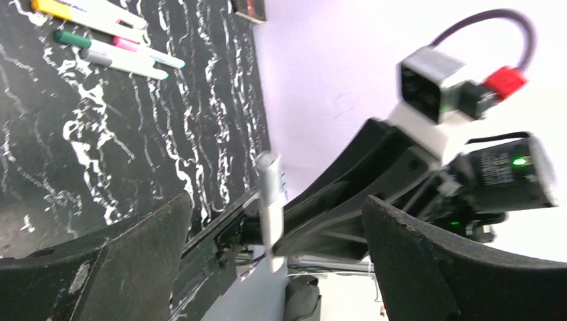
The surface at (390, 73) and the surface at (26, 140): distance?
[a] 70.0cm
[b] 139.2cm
a
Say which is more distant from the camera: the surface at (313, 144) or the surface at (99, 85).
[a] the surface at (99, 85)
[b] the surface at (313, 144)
b
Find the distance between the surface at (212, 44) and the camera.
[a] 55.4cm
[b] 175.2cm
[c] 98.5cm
a
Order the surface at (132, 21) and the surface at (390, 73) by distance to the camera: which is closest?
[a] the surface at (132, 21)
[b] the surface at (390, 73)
a
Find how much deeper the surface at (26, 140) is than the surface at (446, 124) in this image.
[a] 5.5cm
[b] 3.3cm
a
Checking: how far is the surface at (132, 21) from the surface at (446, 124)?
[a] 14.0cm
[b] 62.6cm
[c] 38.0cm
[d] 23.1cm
c
